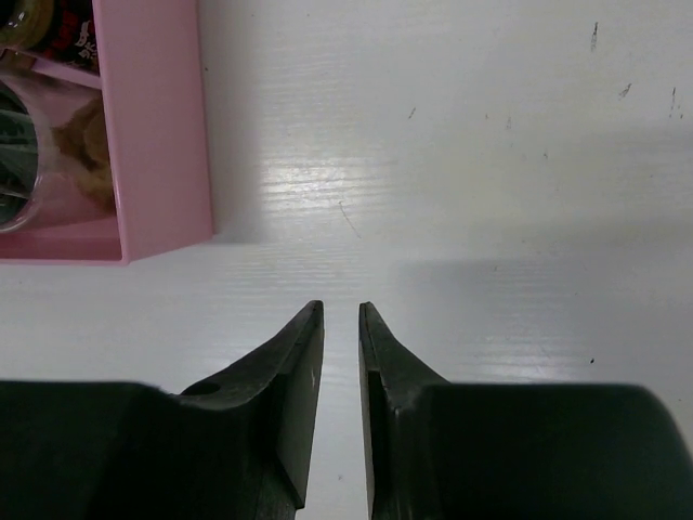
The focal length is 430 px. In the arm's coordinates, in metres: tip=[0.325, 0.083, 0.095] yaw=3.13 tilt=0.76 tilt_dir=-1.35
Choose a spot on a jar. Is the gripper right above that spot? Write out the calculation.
Jar: at (54, 29)
Spot straight below the gripper: (378, 272)
Error right in the picture ≈ -0.119 m
Error up in the picture ≈ 0.107 m
Picture right, in the arm's axes = (cos(yaw), sin(yaw)) = (cos(3.13), sin(3.13)) = (-1.000, 0.012)
Picture up, in the arm's axes = (-sin(yaw), cos(yaw)) = (-0.012, -1.000)
Move = error right × picture right + error up × picture up = -0.119 × (-1.000, 0.012) + 0.107 × (-0.012, -1.000) = (0.118, -0.108) m
Target = tip + move = (0.325, 0.083) + (0.118, -0.108) = (0.443, -0.025) m
Length of the move = √(0.118² + (-0.108)²) = 0.160 m
Lined up (within 0.02 m)? 0.160 ≥ 0.02, so no
